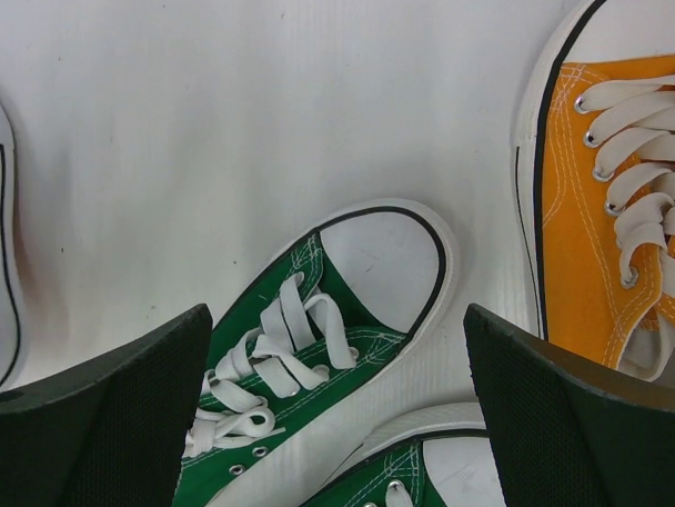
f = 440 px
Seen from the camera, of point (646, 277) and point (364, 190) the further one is point (364, 190).
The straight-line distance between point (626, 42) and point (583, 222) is 0.084m.
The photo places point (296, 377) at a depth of 0.207m.
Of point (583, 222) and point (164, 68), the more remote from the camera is point (164, 68).
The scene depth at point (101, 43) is 0.305m.
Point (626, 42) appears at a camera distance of 0.195m.
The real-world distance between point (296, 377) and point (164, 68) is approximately 0.227m.
